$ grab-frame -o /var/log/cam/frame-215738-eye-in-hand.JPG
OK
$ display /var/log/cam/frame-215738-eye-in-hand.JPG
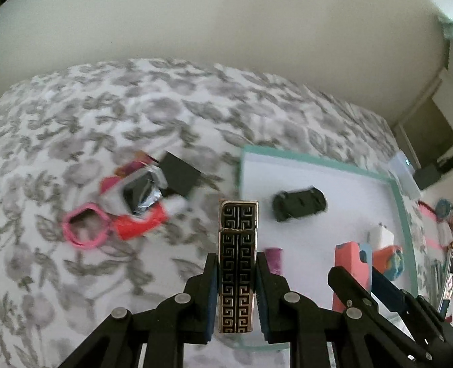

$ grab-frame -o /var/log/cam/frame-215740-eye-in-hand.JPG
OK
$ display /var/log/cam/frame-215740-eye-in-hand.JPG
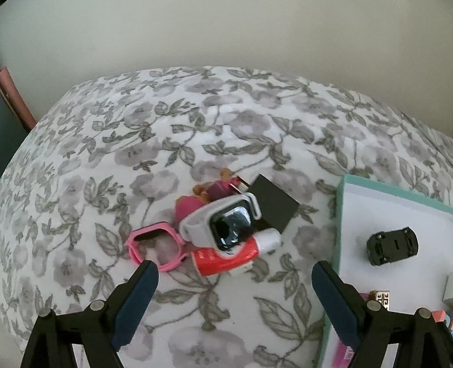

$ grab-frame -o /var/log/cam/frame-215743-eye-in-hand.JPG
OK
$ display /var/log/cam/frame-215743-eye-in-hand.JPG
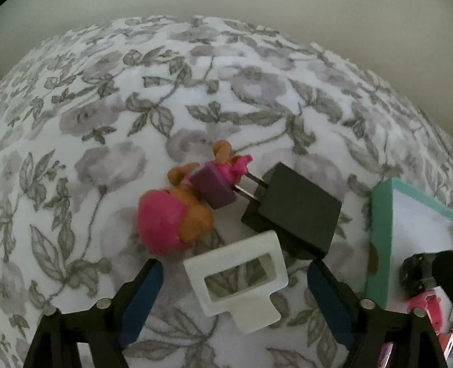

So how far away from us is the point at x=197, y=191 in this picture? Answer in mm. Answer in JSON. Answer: {"result_mm": 114}
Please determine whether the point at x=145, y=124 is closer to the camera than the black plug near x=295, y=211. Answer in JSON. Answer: {"result": false}
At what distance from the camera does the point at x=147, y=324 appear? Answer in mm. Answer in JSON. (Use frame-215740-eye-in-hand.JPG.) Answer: {"result_mm": 159}
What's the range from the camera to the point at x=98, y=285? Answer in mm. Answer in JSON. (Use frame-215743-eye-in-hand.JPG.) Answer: {"result_mm": 107}
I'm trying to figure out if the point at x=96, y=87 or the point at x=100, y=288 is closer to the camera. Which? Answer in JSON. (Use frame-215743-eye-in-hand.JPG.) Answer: {"result": "point at x=100, y=288"}
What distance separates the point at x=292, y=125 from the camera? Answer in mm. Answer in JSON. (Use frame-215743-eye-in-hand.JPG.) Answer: {"result_mm": 174}
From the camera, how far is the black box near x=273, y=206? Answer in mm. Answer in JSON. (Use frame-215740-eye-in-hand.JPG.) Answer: {"result_mm": 186}
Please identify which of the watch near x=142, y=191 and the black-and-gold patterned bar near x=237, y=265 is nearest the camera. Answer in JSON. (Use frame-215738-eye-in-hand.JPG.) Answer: {"result": "black-and-gold patterned bar"}
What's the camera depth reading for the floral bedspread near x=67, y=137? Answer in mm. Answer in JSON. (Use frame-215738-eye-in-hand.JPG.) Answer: {"result_mm": 262}
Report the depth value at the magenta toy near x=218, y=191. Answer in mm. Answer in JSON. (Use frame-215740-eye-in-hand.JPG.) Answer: {"result_mm": 199}
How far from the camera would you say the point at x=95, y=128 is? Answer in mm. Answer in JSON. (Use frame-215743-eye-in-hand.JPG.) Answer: {"result_mm": 159}
